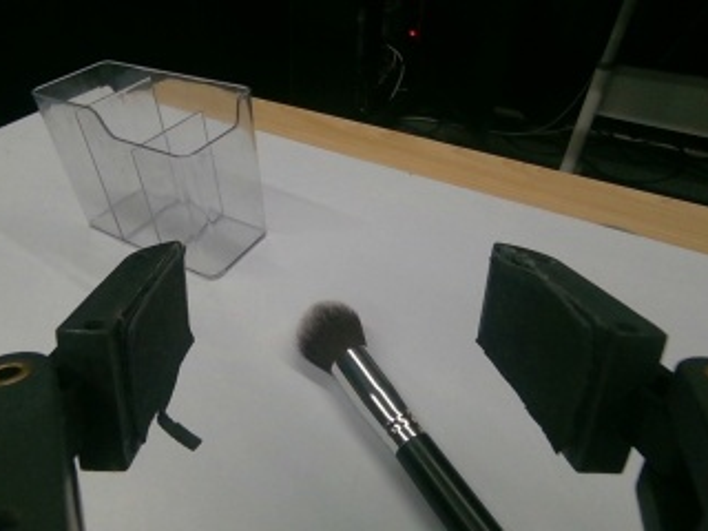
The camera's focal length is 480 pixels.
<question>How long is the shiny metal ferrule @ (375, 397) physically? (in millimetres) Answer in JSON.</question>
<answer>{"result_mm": 46}</answer>
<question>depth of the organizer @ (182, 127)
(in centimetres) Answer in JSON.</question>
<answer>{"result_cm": 29.2}</answer>
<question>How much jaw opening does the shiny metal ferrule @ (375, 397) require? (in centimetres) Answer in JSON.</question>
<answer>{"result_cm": 1.8}</answer>
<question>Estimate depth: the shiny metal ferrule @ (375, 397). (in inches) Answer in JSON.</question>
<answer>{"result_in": 8.2}</answer>
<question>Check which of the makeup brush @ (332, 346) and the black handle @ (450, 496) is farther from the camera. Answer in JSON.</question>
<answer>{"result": "makeup brush"}</answer>
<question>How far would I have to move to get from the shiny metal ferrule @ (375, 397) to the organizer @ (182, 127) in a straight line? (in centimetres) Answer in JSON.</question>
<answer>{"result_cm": 19.4}</answer>
